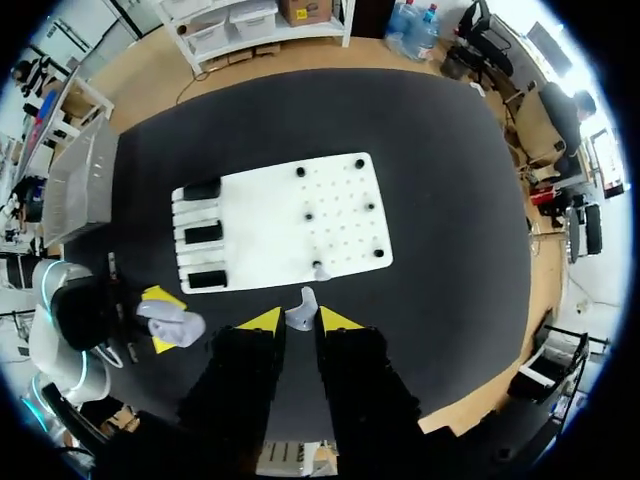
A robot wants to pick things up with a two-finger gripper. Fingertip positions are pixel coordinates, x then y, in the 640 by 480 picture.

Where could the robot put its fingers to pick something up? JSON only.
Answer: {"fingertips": [[305, 275], [335, 266]]}

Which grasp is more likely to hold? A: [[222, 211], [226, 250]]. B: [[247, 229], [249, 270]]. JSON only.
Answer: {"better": "A", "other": "misses"}

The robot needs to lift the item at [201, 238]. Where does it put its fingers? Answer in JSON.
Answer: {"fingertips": [[206, 218], [211, 250]]}

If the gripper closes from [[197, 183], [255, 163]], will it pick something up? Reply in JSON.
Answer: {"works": false, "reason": "finger_hits_object"}

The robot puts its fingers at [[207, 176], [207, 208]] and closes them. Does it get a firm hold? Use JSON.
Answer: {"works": true}

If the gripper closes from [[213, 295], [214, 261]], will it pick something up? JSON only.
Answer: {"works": true}

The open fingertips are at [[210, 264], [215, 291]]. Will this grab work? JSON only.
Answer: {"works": true}

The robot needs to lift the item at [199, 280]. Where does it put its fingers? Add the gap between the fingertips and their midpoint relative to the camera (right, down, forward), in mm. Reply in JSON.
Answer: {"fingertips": [[210, 262], [213, 293]], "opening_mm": 43, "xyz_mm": [-128, 60, 258]}

